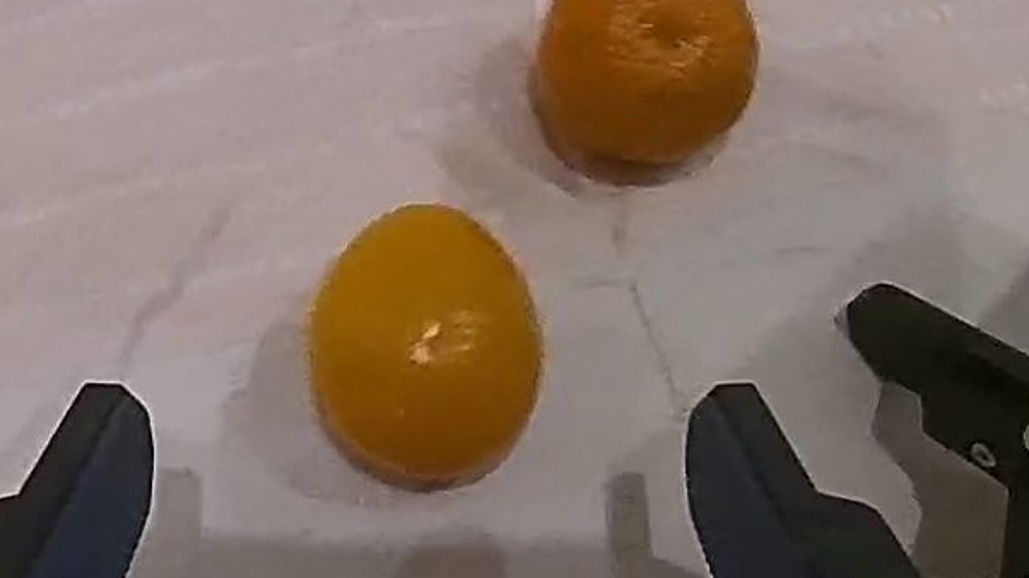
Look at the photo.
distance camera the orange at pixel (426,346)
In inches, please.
About 5.6 in.

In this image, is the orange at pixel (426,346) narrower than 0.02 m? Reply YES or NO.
NO

